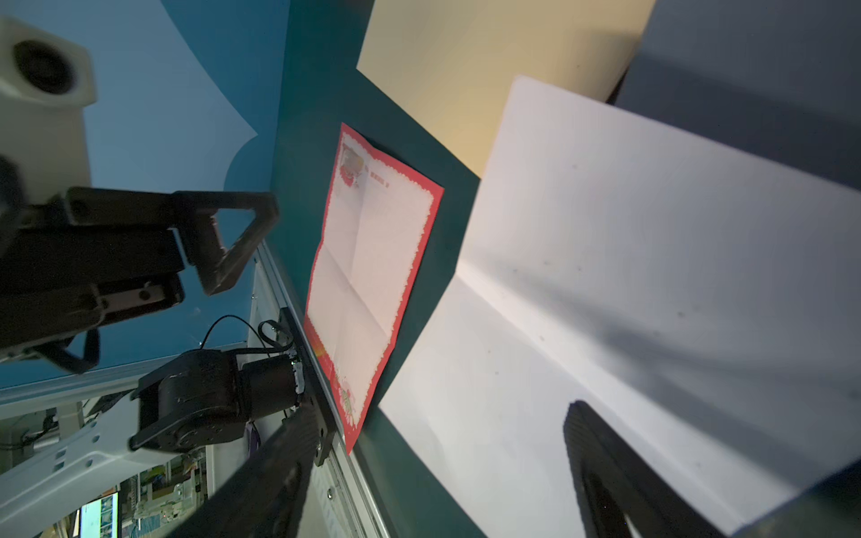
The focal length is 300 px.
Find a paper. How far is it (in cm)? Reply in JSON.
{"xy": [384, 200], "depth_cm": 23.9}
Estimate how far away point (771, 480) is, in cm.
9.0
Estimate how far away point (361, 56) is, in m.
0.264
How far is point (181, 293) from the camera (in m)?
0.178
